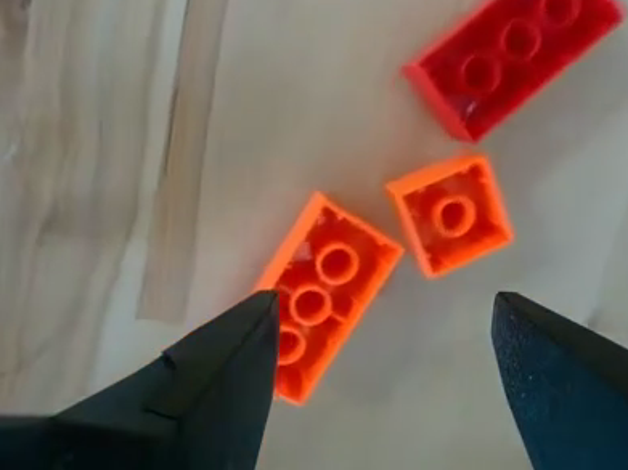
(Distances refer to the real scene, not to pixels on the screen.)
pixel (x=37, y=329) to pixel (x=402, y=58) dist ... 155 millimeters
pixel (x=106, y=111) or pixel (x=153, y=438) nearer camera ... Pixel (x=153, y=438)
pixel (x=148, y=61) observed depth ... 167 millimeters
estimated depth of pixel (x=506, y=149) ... 188 millimeters
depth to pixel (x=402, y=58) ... 176 millimeters
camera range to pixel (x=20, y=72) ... 163 millimeters
